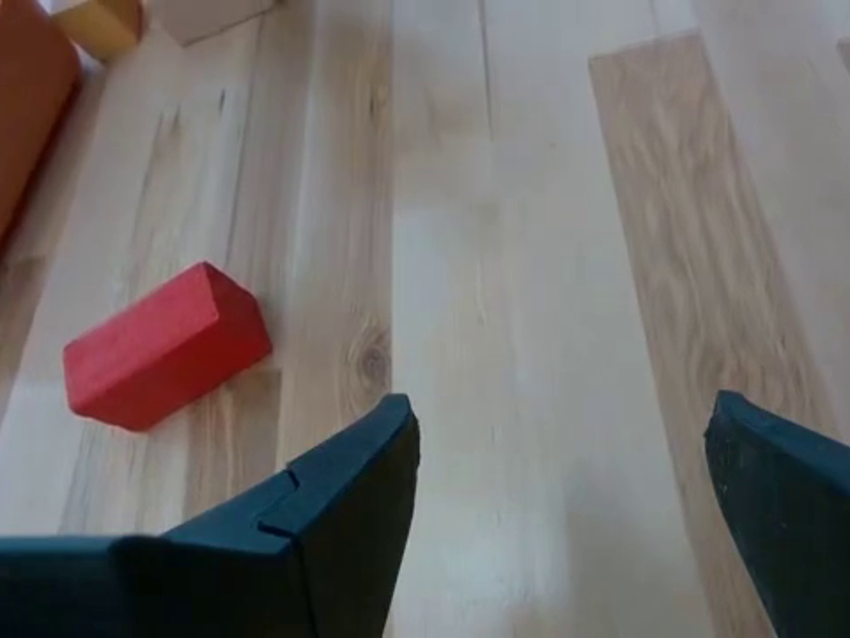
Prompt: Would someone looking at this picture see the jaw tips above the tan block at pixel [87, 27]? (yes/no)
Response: no

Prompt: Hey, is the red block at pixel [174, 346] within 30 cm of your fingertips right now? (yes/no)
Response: yes

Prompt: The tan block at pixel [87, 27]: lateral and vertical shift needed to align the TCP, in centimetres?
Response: 24.8 left, 10.4 up

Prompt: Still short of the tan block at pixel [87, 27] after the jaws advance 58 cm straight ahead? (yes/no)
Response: no

